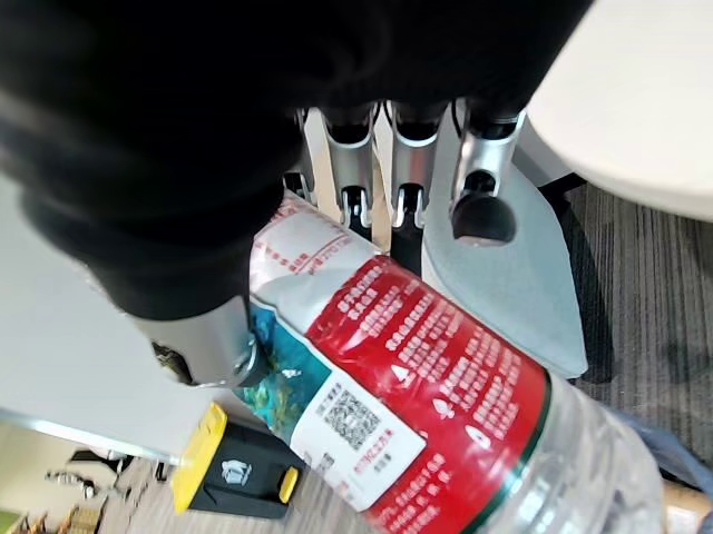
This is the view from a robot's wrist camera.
**Question:** Is pixel (290, 507) at less than 0.9 m from the camera?
(A) No
(B) Yes
**Answer:** (A) No

**Question:** i need the depth for pixel (613, 316)
(A) 2.952 m
(B) 1.095 m
(C) 0.667 m
(D) 1.798 m
**Answer:** (C) 0.667 m

**Question:** Tell me how far into the scene pixel (593, 253) sits, measured from the camera.
(A) 0.760 m
(B) 0.398 m
**Answer:** (A) 0.760 m

**Question:** pixel (99, 306) further from lens than pixel (211, 377)
(A) Yes
(B) No
**Answer:** (A) Yes

**Question:** Estimate how far from the lens pixel (539, 511) is.
(A) 0.442 m
(B) 0.088 m
(C) 0.151 m
(D) 0.258 m
**Answer:** (B) 0.088 m

**Question:** Determine whether pixel (448, 92) is positioned at a distance of less than 0.03 m from the camera.
(A) No
(B) Yes
**Answer:** (A) No

**Question:** How far is it from pixel (290, 507) over to pixel (448, 92)?
(A) 0.821 m
(B) 1.374 m
(C) 0.293 m
(D) 0.490 m
**Answer:** (B) 1.374 m

